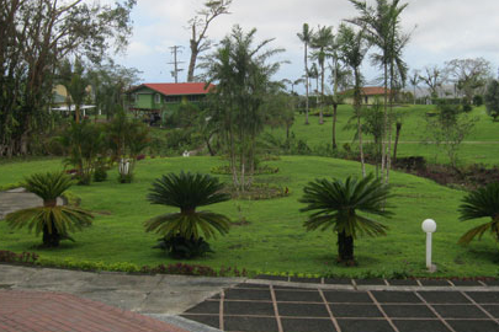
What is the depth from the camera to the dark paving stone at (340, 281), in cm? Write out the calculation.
Edge pixels: (324, 280), (352, 282)
Actual size parallel to the image plane ≈ 40.0 cm
Apparent size = √((352 − 324)² + (282 − 280)²) = 28 px
Focal length ≈ 520 px
Depth = focal length × actual size / apparent size = 520 × 40.0 / 28 = 742.9 cm
